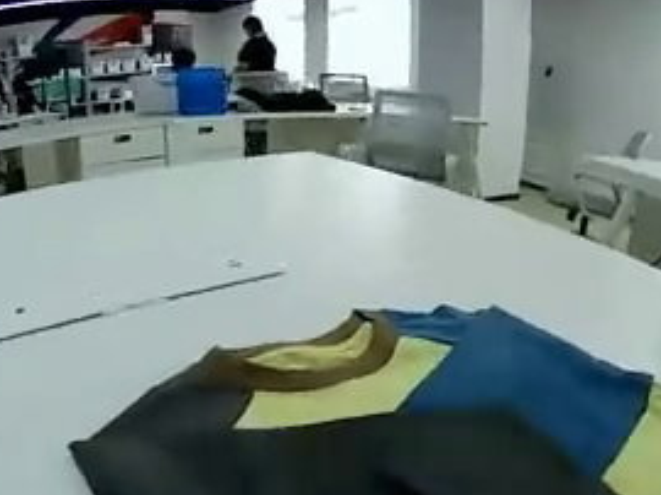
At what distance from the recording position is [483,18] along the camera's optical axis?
395.4 centimetres

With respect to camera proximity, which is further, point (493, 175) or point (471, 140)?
point (493, 175)

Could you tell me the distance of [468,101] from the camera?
166.76 inches

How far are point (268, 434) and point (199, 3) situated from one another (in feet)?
24.18

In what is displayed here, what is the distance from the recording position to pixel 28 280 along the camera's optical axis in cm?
42.6

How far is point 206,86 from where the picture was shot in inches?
96.48

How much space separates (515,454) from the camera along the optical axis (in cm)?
23.4

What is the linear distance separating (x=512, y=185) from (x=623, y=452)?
469.4cm

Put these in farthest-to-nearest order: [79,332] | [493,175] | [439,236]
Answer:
[493,175] → [439,236] → [79,332]

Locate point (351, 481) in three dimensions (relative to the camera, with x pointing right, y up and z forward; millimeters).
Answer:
(11, -102, 212)

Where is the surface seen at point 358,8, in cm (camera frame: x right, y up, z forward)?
(40.6, 287.0, 573.0)

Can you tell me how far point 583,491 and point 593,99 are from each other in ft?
16.82

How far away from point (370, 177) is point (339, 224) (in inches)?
12.99

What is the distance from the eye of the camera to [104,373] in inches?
11.44

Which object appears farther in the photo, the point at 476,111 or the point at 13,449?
the point at 476,111

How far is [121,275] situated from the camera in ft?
1.45

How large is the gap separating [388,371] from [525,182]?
5.13 m

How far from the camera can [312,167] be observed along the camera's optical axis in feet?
3.29

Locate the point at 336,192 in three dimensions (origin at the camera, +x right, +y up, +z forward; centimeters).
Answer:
(1.0, 8.5, 79.1)

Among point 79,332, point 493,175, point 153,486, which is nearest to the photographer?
point 153,486

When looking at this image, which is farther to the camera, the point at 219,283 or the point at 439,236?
the point at 439,236

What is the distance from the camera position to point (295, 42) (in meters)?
6.53

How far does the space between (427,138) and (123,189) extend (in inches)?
87.55
